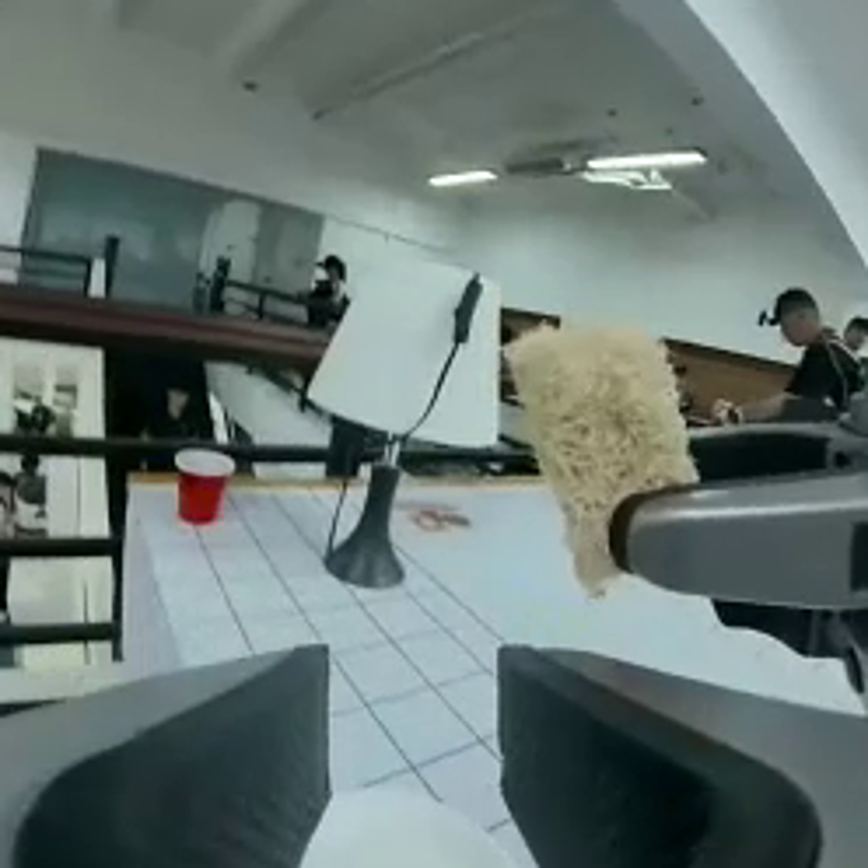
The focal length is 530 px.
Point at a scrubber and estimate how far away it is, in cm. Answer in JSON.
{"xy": [603, 446], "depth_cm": 14.5}
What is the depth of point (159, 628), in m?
0.450
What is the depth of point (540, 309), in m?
6.828
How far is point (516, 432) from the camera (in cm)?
264.1
